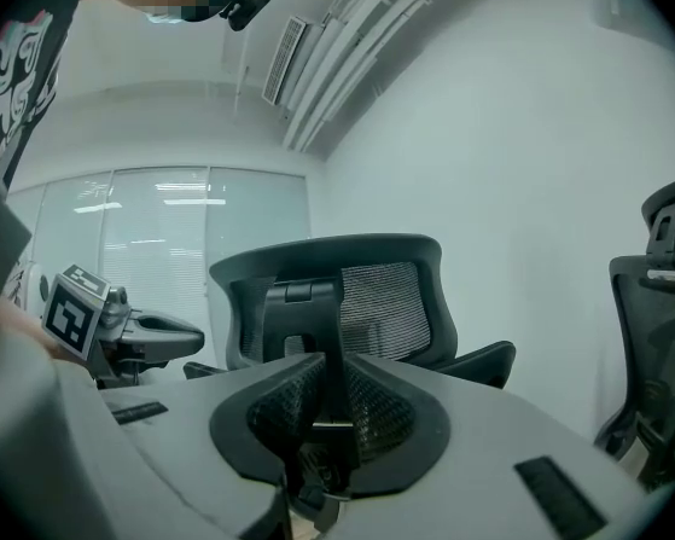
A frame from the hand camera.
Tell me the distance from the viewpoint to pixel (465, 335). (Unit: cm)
90.6cm
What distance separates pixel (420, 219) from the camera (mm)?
1110mm
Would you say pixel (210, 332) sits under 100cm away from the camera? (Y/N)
N
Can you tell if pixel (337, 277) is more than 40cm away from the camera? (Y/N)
N
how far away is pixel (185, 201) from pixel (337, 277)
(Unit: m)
2.022m
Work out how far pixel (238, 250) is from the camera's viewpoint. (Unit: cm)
161.1cm
